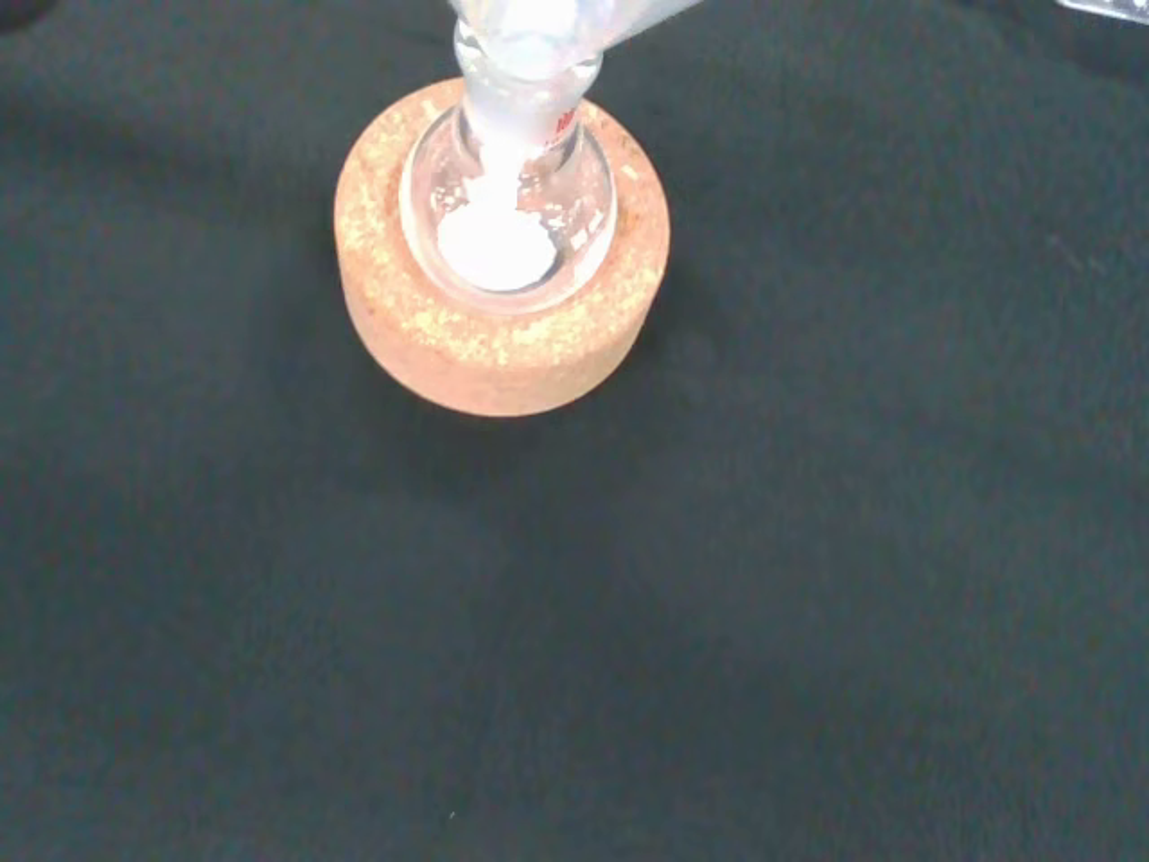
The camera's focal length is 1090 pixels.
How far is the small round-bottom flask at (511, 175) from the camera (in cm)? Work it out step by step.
Real size ≈ 4.7 cm
Edge pixels: (413, 149), (614, 202)
Apparent size = √((614 - 413)² + (202 - 149)²) = 208 px
Distance from the camera = focal length · real size / apparent size = 1090 · 4.7 / 208 = 24.6 cm
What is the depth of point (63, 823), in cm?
22.7
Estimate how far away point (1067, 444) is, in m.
0.293
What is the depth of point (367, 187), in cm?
25.2
